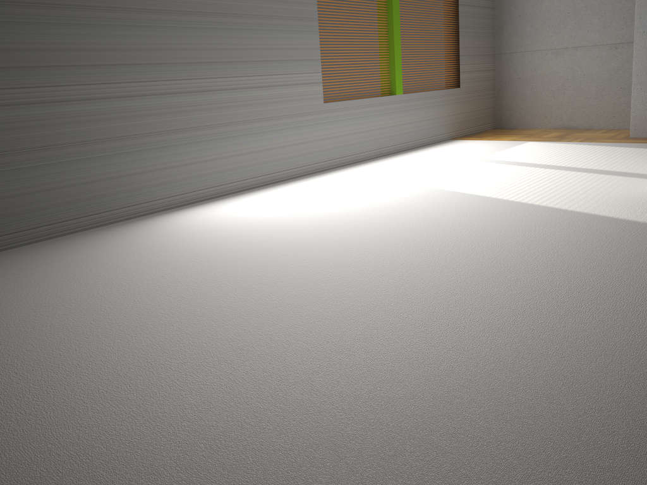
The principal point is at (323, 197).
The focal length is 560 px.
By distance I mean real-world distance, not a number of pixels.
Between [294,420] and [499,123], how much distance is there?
7599 millimetres

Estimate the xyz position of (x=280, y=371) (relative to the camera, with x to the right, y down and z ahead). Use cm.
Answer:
(-13, 54, 175)

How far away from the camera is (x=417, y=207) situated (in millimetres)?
3778

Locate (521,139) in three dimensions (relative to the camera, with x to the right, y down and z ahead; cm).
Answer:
(248, -73, 698)

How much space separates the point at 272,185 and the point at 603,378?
368 cm

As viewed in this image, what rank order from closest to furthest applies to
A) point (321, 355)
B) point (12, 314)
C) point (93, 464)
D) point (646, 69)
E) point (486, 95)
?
point (93, 464) → point (321, 355) → point (12, 314) → point (646, 69) → point (486, 95)

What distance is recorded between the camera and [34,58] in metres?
3.44

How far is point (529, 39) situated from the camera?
7.84 m

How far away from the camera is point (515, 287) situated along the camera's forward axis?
7.49 ft

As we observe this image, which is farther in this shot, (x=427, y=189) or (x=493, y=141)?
(x=493, y=141)

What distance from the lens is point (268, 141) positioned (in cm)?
496

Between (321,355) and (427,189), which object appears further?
(427,189)

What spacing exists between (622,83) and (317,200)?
202 inches

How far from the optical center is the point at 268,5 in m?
4.83

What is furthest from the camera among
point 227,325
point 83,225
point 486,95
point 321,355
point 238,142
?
point 486,95

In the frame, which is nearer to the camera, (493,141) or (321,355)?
(321,355)

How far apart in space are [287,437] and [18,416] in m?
0.81

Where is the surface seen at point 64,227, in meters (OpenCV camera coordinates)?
(-1.70, 0.19, 3.67)

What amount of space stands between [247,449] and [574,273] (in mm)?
1648

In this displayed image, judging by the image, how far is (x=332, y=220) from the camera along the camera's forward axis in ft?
11.8

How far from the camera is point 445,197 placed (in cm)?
403

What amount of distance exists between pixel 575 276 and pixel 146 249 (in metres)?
2.26

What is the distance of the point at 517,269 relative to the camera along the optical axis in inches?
97.7
